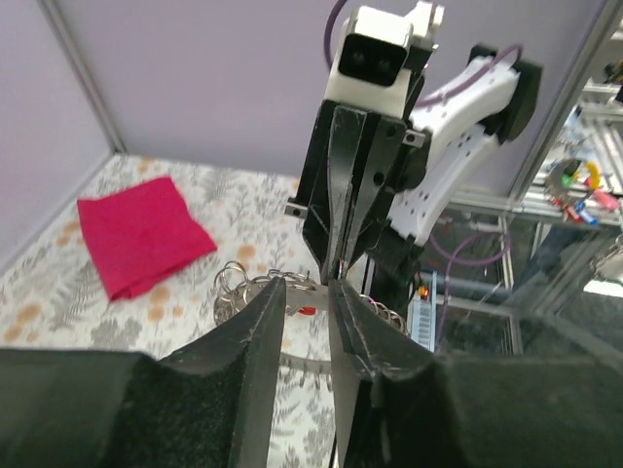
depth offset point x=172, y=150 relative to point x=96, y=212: 18.0 cm
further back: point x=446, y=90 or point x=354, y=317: point x=446, y=90
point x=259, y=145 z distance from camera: 93.6 cm
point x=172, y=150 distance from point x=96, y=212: 27.3 cm
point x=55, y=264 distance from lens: 75.9 cm
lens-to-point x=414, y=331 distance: 64.9 cm
